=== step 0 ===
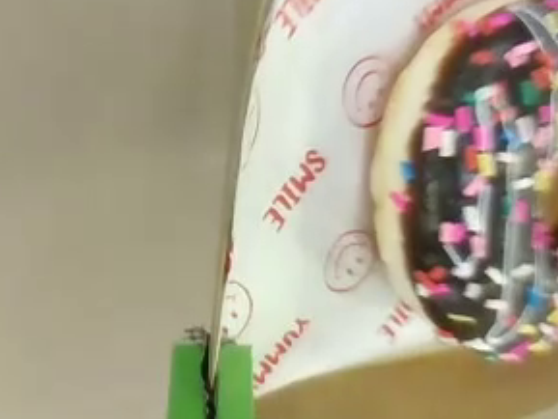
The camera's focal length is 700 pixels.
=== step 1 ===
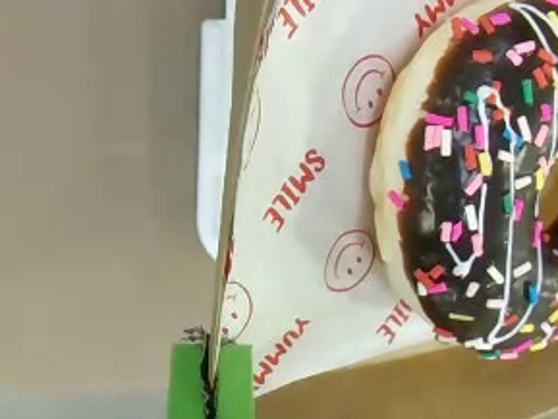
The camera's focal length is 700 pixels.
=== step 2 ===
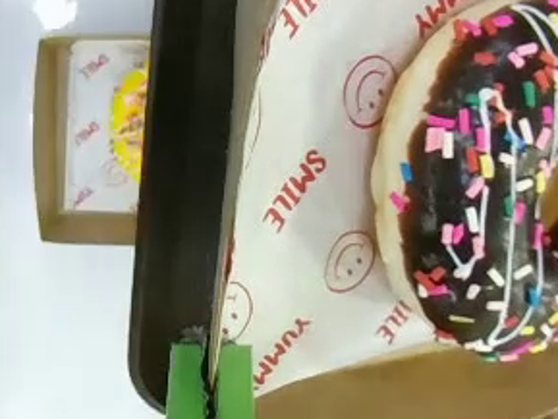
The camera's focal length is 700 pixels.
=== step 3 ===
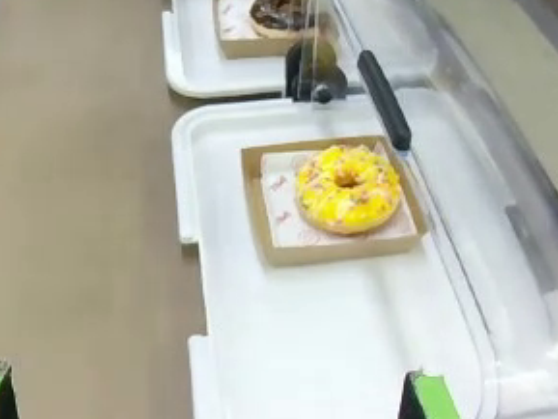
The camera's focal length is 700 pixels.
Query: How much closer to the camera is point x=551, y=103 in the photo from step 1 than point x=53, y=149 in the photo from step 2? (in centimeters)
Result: 25.0 cm
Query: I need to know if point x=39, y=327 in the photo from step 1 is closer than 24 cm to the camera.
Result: no
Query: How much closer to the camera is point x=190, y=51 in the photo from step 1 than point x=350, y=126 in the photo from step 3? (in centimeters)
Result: 23.8 cm
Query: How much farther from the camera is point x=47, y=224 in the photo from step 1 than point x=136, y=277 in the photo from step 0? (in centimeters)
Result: 6.8 cm
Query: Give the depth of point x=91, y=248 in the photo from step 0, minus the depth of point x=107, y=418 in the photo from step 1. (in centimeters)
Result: -122.4 cm
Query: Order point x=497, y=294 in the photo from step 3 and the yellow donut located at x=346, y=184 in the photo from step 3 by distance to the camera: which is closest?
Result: point x=497, y=294 in the photo from step 3
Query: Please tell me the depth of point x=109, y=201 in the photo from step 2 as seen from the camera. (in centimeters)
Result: 45.5 cm
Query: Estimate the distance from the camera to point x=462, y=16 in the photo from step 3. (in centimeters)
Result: 264.7 cm
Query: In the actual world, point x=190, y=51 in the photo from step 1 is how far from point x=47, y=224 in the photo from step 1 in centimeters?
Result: 16.4 cm
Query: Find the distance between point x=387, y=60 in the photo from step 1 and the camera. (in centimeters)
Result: 18.9 cm
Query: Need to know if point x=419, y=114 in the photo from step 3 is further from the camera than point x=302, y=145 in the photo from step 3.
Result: no
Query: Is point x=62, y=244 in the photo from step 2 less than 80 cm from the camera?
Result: yes
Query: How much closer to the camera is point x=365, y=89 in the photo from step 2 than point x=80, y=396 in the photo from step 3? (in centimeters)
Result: 31.7 cm
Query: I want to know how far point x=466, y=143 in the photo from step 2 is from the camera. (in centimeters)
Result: 17.4 cm
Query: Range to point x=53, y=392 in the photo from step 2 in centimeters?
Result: 49.0 cm
